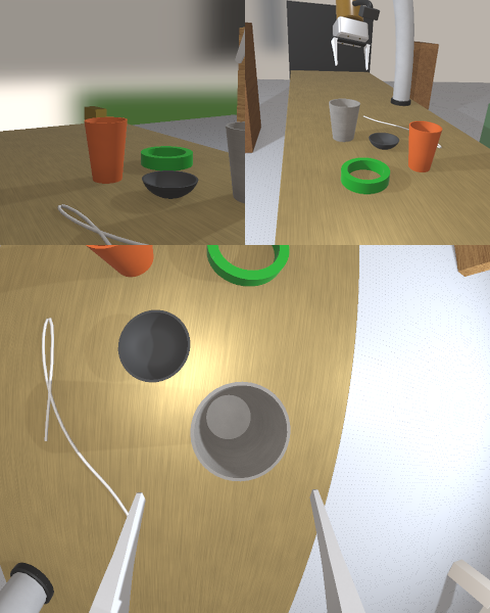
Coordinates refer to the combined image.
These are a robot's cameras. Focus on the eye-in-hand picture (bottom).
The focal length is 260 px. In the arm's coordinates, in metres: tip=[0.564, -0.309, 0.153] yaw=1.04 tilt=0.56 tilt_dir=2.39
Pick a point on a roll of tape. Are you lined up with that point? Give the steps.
Roll of tape: pixel (246, 276)
Where the gripper would land: (210, 428)
Gap right in the picture ≈ 0.047 m
Gap up in the picture ≈ 0.182 m
Picture right, in the arm's axes = (cos(yaw), sin(yaw)) = (cos(1.04), sin(1.04)) = (0.506, 0.862)
Picture up, in the arm's axes = (-sin(yaw), cos(yaw)) = (-0.862, 0.506)
Move = gap right * picture right + gap up * picture up = 0.047 * (0.506, 0.862) + 0.182 * (-0.862, 0.506) = (-0.133, 0.133) m
Goal = tip + move = (0.564, -0.309) + (-0.133, 0.133) = (0.431, -0.176) m
Length of the move = sqrt((-0.133)^2 + 0.133^2) = 0.188 m
Lined up (within 0.02 m)? 0.188 >= 0.02, so no
